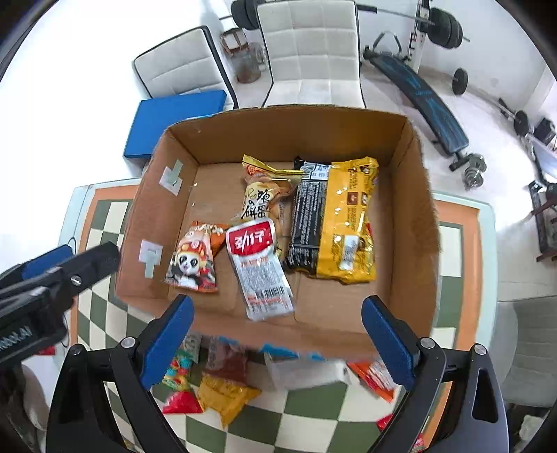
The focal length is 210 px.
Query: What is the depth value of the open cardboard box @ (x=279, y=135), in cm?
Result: The z-distance from the camera to the open cardboard box @ (x=279, y=135) is 27.2 centimeters.
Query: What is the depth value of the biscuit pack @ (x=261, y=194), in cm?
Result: The z-distance from the camera to the biscuit pack @ (x=261, y=194) is 27.1 centimeters.
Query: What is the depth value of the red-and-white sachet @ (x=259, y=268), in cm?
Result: The z-distance from the camera to the red-and-white sachet @ (x=259, y=268) is 27.3 centimeters.
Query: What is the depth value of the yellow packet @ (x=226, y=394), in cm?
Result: The z-distance from the camera to the yellow packet @ (x=226, y=394) is 22.5 centimeters.
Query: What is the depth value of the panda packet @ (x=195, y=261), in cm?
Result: The z-distance from the camera to the panda packet @ (x=195, y=261) is 26.5 centimeters.
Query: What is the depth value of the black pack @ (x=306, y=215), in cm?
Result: The z-distance from the camera to the black pack @ (x=306, y=215) is 26.5 centimeters.
